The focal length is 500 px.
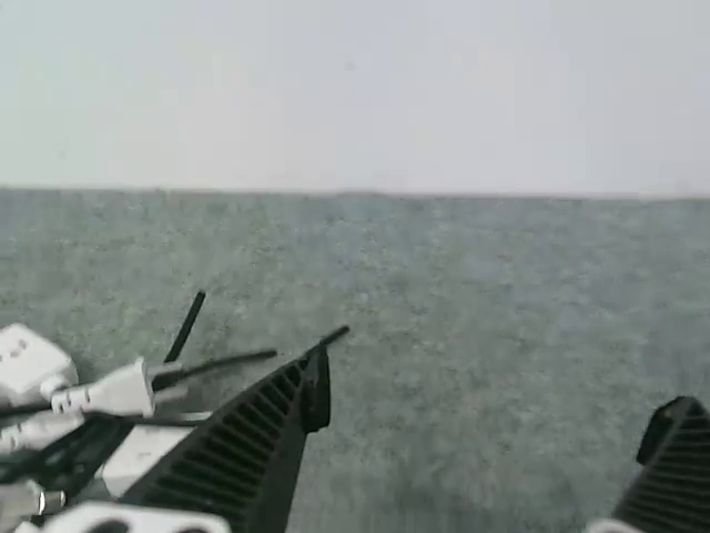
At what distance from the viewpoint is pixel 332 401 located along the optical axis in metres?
0.253

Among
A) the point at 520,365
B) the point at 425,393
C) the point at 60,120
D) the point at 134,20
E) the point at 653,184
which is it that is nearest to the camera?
the point at 425,393

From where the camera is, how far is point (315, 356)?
11.4 cm

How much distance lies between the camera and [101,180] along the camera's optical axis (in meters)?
0.419

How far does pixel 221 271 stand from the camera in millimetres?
324

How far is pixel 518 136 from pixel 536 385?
0.256 meters

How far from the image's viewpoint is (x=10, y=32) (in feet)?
1.190

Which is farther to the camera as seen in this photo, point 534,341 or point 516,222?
point 516,222

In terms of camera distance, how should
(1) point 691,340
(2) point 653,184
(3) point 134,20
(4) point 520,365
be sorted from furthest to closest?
(2) point 653,184, (3) point 134,20, (1) point 691,340, (4) point 520,365

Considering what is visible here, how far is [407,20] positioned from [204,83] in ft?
0.557

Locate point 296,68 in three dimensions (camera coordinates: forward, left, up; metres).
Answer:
(0.409, 0.057, 0.162)

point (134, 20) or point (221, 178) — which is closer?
point (134, 20)

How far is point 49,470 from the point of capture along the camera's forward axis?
211 mm

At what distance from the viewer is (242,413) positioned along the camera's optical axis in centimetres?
9.6

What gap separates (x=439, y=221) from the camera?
15.74 inches

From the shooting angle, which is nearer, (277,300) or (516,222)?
(277,300)

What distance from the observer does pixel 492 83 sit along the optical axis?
1.387 ft

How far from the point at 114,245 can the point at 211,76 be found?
16.3 cm

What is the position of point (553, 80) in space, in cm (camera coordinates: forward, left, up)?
(42.5, -15.8, 15.8)

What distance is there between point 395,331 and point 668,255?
0.804 feet

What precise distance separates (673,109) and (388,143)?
9.96 inches

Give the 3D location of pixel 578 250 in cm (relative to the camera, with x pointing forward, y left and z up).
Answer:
(38.7, -16.4, 1.3)

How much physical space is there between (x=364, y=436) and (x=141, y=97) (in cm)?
33.0
